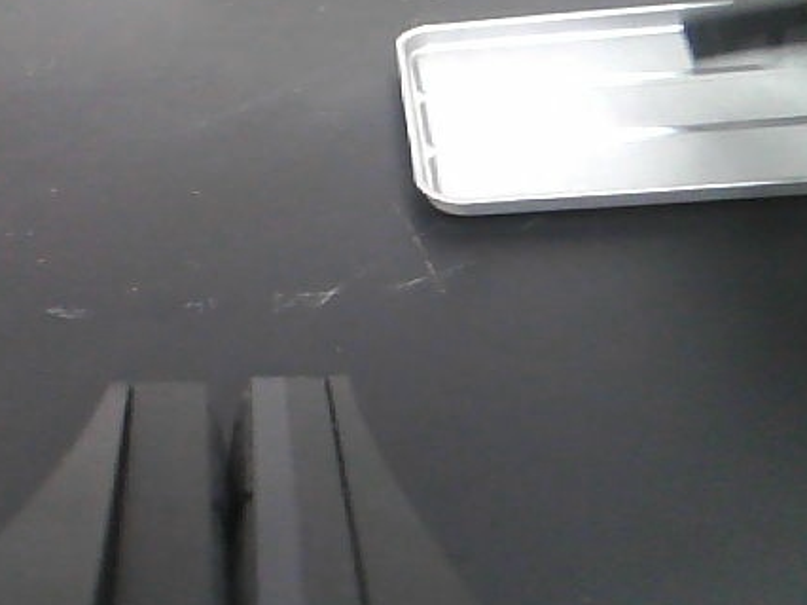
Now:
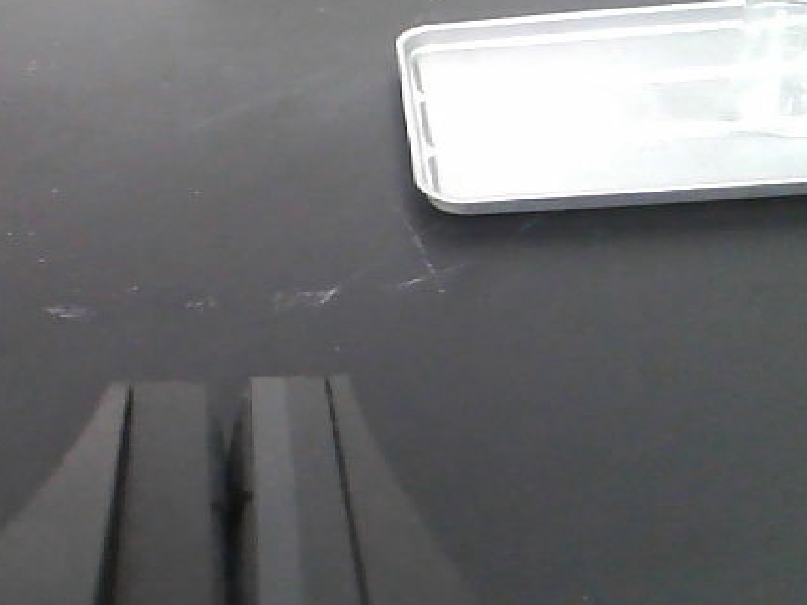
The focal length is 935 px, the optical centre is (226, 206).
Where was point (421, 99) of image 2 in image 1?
[421, 99]
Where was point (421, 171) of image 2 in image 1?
[421, 171]
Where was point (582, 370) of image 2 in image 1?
[583, 371]
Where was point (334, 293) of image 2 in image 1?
[334, 293]
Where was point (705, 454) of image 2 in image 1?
[707, 454]
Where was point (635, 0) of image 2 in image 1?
[635, 0]
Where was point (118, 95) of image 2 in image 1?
[117, 95]
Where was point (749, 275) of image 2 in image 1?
[750, 276]
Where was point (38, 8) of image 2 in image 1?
[37, 7]
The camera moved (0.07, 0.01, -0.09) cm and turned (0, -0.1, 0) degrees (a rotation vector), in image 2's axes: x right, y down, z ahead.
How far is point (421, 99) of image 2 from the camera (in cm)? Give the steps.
In image 1: (421, 99)
Lens distortion: small
With the camera's turn undone = (421, 99) rotated by (0, 0.1, 0) degrees = (423, 99)
Parallax in x = 423 - 421 = 2 px, too small to triangulate
Estimated depth ≈ 41.0 cm
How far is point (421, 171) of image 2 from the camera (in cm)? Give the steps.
In image 1: (421, 171)
Lens distortion: small
With the camera's turn undone = (421, 171) rotated by (0, 0.1, 0) degrees = (423, 171)
Parallax in x = 423 - 421 = 2 px, too small to triangulate
Estimated depth ≈ 36.0 cm
